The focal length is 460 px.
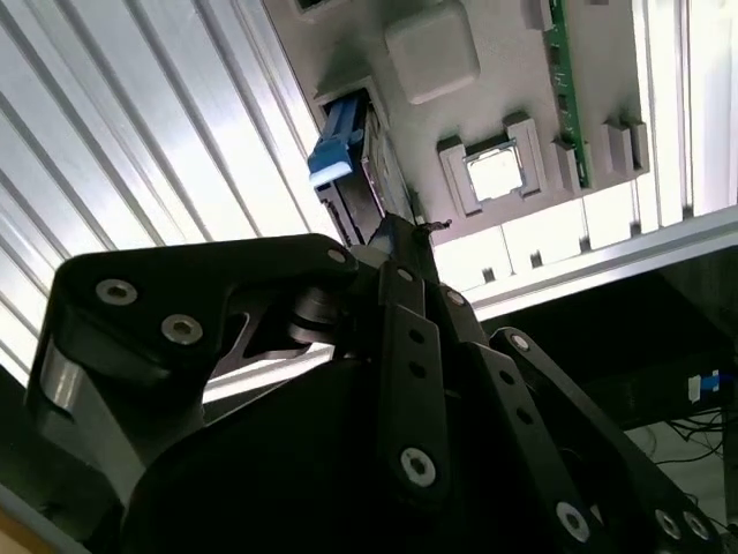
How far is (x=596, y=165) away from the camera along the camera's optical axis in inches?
12.71

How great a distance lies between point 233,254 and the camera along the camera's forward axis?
3.78 inches

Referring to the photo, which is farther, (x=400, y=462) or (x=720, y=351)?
(x=720, y=351)

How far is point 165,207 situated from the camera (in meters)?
0.35

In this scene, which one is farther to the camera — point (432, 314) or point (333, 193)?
point (333, 193)

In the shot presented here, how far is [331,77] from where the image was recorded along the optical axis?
0.968 feet

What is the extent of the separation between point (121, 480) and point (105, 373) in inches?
0.64

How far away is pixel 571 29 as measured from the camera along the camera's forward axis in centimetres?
27.8

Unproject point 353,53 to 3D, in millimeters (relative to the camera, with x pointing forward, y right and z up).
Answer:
(288, -9, 140)

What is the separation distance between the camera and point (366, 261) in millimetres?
131

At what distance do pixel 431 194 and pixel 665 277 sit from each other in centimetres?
118.7

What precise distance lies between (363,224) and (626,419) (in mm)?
1162

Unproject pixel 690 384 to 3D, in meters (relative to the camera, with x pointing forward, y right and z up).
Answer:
(1.034, 0.739, -0.253)

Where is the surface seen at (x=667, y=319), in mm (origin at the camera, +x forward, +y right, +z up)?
(1090, 722, -108)

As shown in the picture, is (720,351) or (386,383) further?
(720,351)

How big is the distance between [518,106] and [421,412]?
28.0 cm

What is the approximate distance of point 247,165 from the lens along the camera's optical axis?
33.2 cm

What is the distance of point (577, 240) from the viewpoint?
1.184ft

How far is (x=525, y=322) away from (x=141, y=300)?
1350 mm

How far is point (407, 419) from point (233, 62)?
0.960 feet

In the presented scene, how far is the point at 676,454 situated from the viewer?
5.008ft

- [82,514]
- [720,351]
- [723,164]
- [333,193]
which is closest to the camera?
[333,193]

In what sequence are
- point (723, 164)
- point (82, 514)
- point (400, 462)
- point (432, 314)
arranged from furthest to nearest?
point (82, 514) → point (723, 164) → point (432, 314) → point (400, 462)
